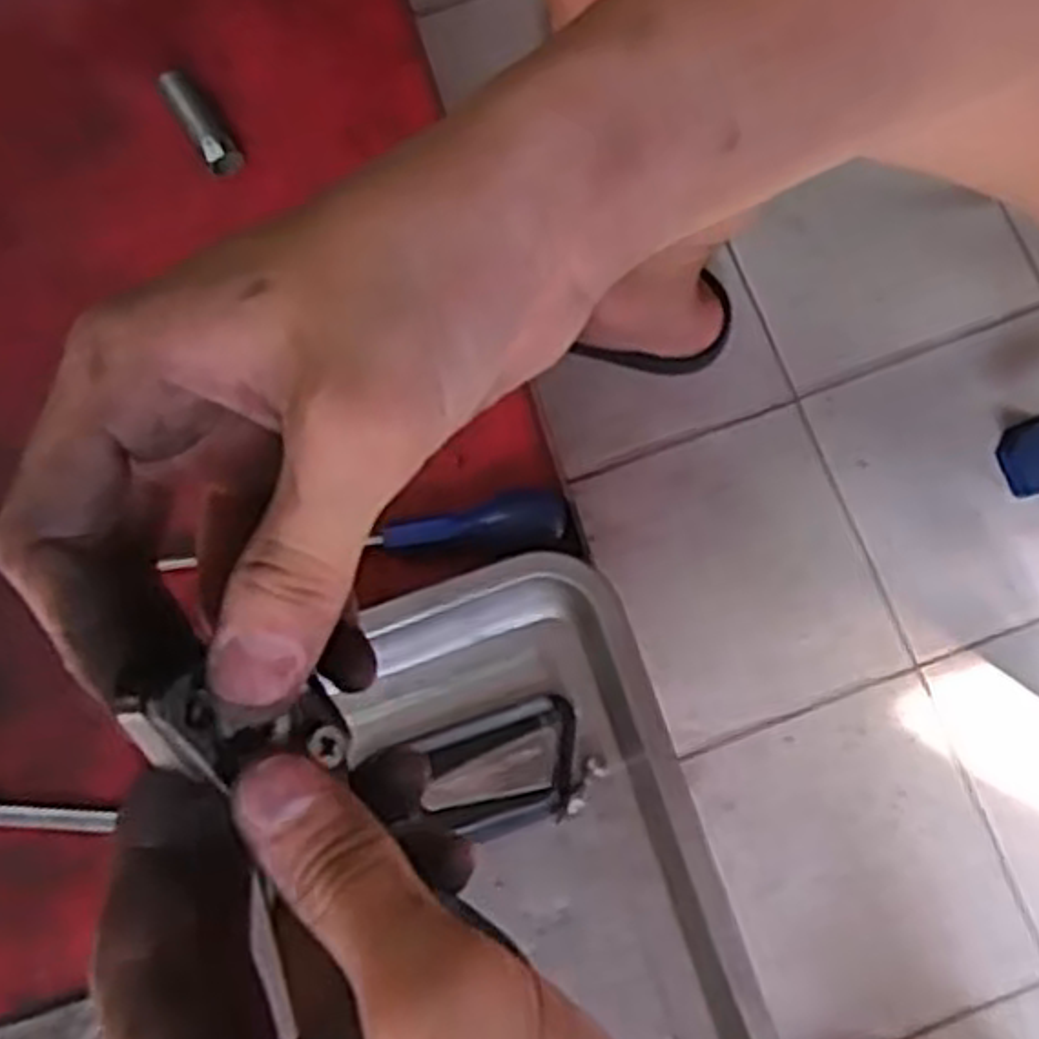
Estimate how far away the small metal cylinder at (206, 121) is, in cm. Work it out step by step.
Opposite edges: (168, 69), (235, 173)
True size ≈ 7.2 cm
Apparent size = √((235 − 168)² + (173 − 69)²) = 124 px
Focal length ≈ 1180 px
Distance from the camera = focal length × true size ÷ apparent size = 1180 × 7.2 ÷ 124 = 68.5 cm
